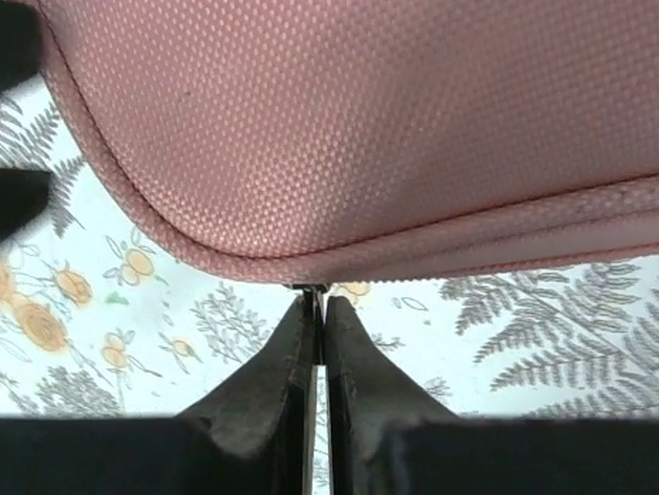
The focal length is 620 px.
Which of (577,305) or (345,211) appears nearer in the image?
(345,211)

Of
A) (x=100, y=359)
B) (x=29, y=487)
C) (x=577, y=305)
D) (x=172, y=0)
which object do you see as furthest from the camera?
(x=100, y=359)

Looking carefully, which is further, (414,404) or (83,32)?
(83,32)

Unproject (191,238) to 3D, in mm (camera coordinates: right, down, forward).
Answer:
(-28, -2, 123)

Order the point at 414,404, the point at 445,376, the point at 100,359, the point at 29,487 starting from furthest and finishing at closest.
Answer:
the point at 100,359, the point at 445,376, the point at 414,404, the point at 29,487

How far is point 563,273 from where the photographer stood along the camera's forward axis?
19.4 cm

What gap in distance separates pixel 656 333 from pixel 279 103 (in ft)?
0.492

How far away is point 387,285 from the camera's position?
218 mm

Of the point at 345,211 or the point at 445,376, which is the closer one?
the point at 345,211

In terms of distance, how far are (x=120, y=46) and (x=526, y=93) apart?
71 mm

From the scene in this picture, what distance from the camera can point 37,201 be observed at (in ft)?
0.471

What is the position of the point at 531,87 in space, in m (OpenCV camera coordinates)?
(0.033, -0.026, 0.098)

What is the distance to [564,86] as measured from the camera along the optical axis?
0.320 ft

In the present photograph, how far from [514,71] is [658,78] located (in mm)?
22

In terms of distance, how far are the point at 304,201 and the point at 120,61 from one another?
4.2cm

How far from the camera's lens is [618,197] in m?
0.104

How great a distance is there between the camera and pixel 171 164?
116 mm

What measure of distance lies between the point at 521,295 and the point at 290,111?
0.125 meters

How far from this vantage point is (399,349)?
9.03 inches

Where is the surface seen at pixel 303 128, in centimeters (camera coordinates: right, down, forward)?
(-0.5, -2.0, 10.5)

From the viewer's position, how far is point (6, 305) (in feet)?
0.988

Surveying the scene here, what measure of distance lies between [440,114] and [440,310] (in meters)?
0.123

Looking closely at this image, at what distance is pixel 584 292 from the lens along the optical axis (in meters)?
0.194
